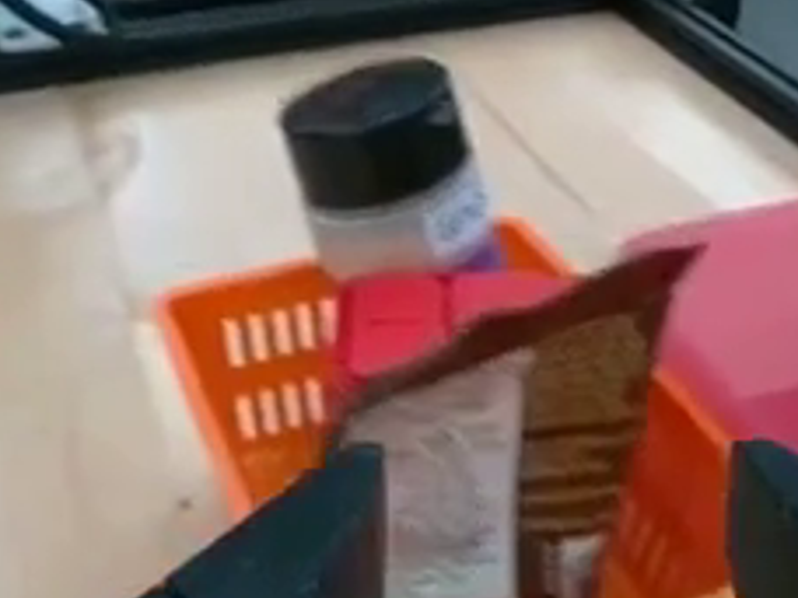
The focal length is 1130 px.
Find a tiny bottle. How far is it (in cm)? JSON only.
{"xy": [372, 127], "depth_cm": 26.3}
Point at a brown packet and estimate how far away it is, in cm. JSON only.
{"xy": [502, 421], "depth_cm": 21.2}
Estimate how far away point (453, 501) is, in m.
0.219
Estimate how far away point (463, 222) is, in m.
0.280
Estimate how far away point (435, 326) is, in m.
0.253
